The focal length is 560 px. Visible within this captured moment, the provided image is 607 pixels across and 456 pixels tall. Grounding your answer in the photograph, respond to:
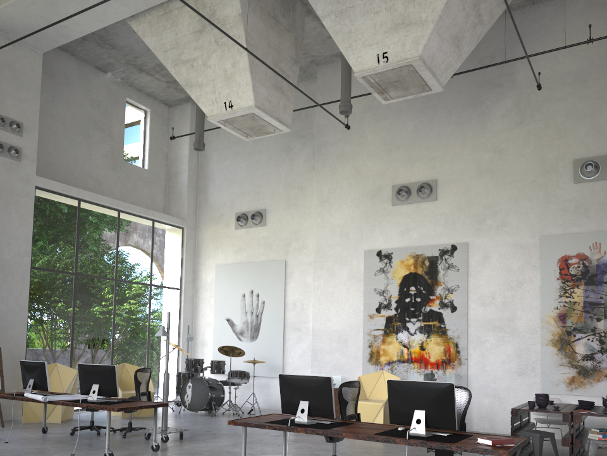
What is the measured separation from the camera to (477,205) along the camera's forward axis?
459 inches

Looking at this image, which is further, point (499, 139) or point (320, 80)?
point (320, 80)

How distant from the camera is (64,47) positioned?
13943 millimetres

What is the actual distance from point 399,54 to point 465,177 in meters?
3.88

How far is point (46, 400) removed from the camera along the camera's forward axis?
7876 millimetres

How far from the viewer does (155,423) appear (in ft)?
26.0

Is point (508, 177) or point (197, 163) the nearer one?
point (508, 177)

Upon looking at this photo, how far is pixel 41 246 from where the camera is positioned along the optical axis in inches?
1109

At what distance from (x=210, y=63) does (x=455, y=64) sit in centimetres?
432

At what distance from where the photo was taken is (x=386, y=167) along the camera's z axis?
42.5 ft

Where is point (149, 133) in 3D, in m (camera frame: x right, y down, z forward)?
(-4.34, -2.61, 16.23)

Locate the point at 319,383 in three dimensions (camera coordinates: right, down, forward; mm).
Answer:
(180, 1724, 6033)

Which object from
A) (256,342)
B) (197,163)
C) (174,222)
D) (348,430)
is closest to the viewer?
(348,430)

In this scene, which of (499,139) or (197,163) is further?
(197,163)

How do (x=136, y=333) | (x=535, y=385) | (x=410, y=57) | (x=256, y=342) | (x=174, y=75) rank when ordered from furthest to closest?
(x=136, y=333), (x=256, y=342), (x=174, y=75), (x=535, y=385), (x=410, y=57)

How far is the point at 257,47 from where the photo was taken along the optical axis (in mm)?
10467

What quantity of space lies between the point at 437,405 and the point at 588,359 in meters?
6.06

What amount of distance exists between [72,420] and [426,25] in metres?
9.78

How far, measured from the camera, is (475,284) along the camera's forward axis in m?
11.3

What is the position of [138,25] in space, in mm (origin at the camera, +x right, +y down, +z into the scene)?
(-3168, -3836, 11373)

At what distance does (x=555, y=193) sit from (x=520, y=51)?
307 centimetres

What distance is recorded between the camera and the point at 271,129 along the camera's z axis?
11.1m

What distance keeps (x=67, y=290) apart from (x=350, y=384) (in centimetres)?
2497
